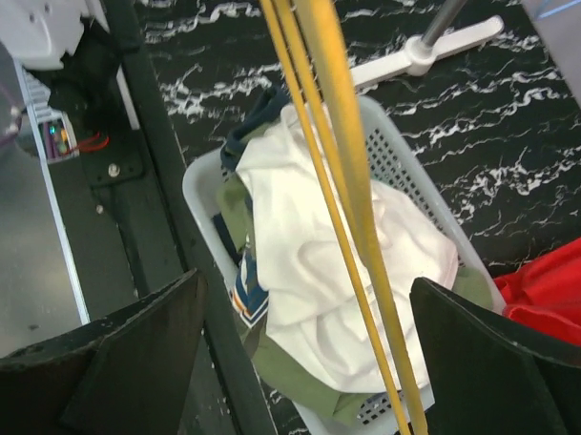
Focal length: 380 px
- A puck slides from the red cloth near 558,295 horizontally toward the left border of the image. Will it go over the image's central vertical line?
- yes
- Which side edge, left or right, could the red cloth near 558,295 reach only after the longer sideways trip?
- left
